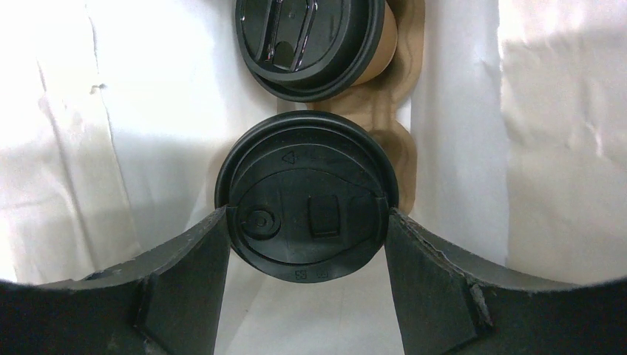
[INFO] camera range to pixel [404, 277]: 11.6cm.
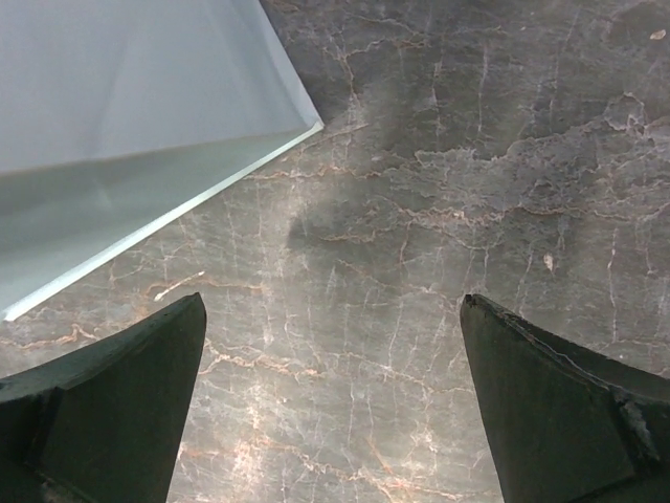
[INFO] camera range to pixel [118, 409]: 9.1cm.
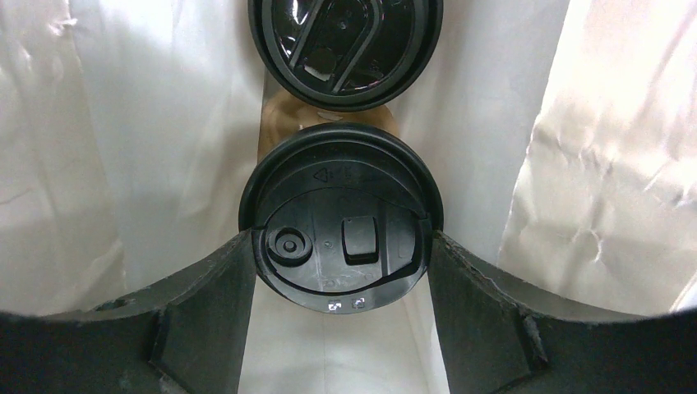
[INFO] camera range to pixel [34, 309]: 26.3cm.
